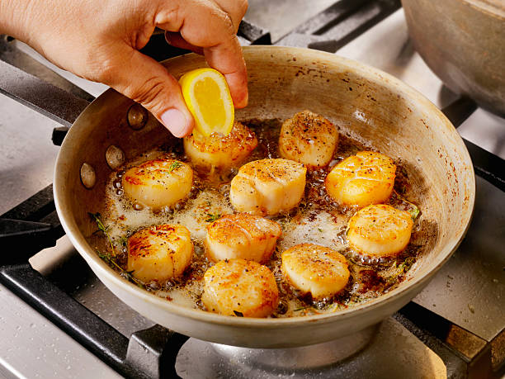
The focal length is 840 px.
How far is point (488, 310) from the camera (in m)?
0.541
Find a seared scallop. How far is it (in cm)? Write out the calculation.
Location: (240, 289)
Endpoints: (205, 284), (278, 294)
Apparent span = √((278 - 205)² + (294 - 284)²) = 74 px
Actual span ≈ 4.2 cm
Depth = focal length × actual span / apparent span = 840 × 4.2 / 74 = 47.7 cm
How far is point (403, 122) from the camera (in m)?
0.568
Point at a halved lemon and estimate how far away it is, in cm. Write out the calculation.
Location: (208, 101)
Endpoints: (195, 69), (224, 135)
Apparent span = √((224 - 195)² + (135 - 69)²) = 72 px
Actual span ≈ 4.5 cm
Depth = focal length × actual span / apparent span = 840 × 4.5 / 72 = 52.5 cm
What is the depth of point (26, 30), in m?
0.494
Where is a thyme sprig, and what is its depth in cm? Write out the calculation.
Location: (108, 254)
Endpoints: (91, 213), (141, 287)
Apparent span = √((141 - 91)² + (287 - 213)²) = 89 px
Actual span ≈ 5.3 cm
Depth = focal length × actual span / apparent span = 840 × 5.3 / 89 = 50.0 cm
